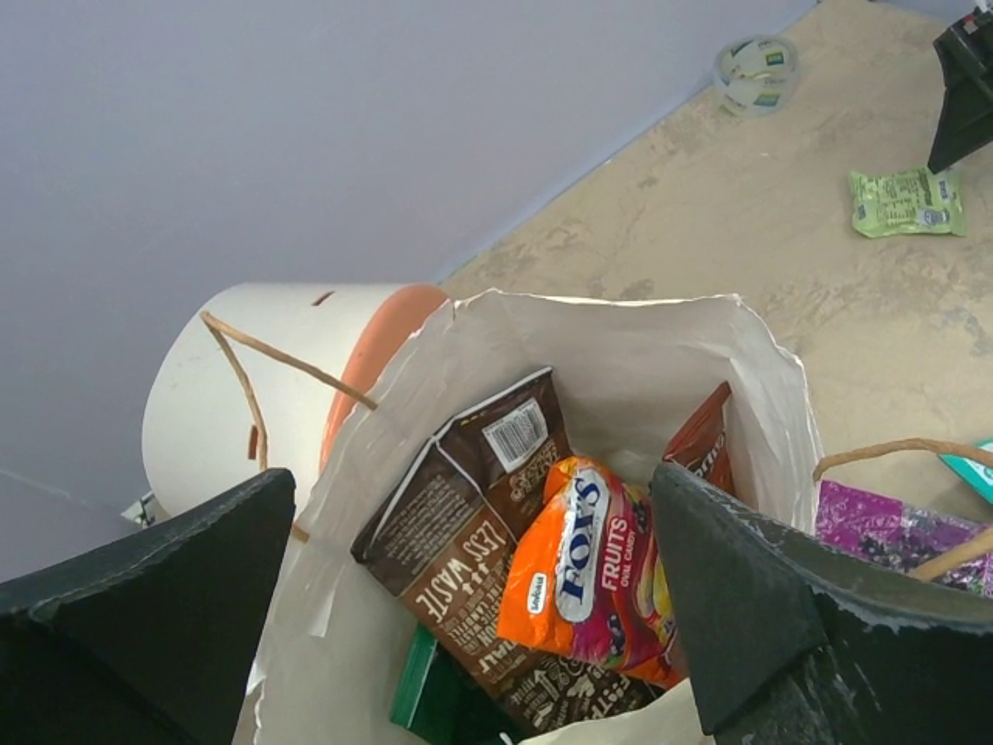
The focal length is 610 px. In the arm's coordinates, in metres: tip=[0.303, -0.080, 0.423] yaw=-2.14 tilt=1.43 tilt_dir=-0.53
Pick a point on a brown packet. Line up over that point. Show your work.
Brown packet: at (439, 542)
Where the gripper would land: (610, 651)
Gap right in the image: about -0.086 m
Gap up in the image: about 0.054 m
Image right, in the arm's axes = (cos(yaw), sin(yaw)) = (cos(-2.14), sin(-2.14)) = (-0.539, -0.842)
Image up, in the arm's axes = (-sin(yaw), cos(yaw)) = (0.842, -0.539)
Move = gap right * image right + gap up * image up = -0.086 * (-0.539, -0.842) + 0.054 * (0.842, -0.539) = (0.092, 0.043) m
Goal = tip + move = (0.303, -0.080) + (0.092, 0.043) = (0.395, -0.037) m
Length of the move = sqrt(0.092^2 + 0.043^2) = 0.102 m
Lined up before the move (within 0.02 m)? 0.102 >= 0.02, so no
